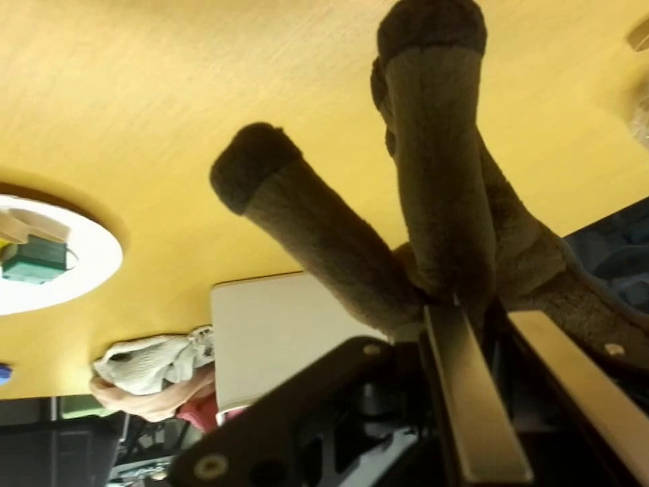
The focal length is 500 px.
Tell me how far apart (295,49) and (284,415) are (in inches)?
11.93

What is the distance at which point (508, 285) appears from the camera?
169mm

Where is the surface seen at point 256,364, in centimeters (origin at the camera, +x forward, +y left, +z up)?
(61.8, 8.2, -14.9)

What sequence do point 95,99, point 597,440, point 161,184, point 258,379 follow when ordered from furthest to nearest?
1. point 258,379
2. point 161,184
3. point 95,99
4. point 597,440

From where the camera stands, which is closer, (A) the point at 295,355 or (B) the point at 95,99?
(B) the point at 95,99

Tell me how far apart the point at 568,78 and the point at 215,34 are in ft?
1.01

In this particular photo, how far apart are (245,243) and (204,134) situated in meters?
0.21

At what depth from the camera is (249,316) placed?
0.65 meters

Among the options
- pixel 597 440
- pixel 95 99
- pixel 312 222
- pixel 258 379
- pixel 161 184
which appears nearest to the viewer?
pixel 597 440

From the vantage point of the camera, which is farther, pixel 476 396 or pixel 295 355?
pixel 295 355

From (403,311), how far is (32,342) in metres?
0.73

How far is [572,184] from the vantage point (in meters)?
0.64

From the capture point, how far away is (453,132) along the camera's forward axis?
13.3 centimetres

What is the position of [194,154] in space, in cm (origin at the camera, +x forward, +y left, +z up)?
(43.0, 10.9, 7.5)

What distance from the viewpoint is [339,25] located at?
0.34 m

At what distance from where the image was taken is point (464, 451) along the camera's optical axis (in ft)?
0.25

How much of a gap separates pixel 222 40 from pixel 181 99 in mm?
60

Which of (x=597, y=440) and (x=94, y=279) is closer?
(x=597, y=440)

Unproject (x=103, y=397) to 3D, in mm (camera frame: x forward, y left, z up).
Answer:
(867, 368, -258)

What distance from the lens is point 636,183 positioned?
2.228 ft

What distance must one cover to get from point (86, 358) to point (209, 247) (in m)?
0.42

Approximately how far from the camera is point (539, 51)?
39.2cm

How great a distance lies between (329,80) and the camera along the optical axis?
0.38 meters
